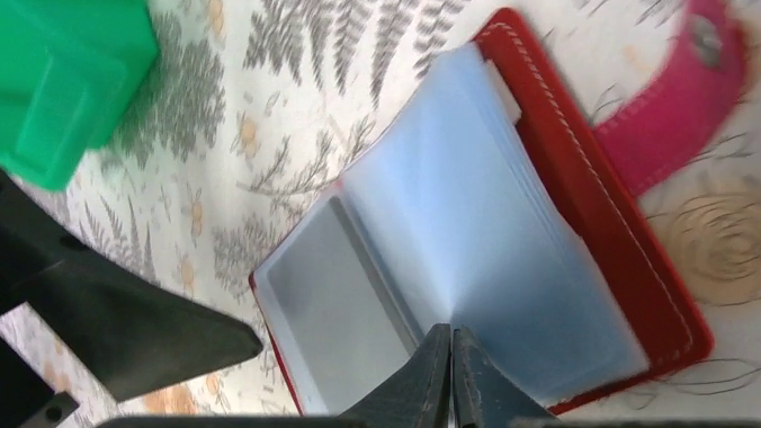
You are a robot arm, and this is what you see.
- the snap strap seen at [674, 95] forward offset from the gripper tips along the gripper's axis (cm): 2.3
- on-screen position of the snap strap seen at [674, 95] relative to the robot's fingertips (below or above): above
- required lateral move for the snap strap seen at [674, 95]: right
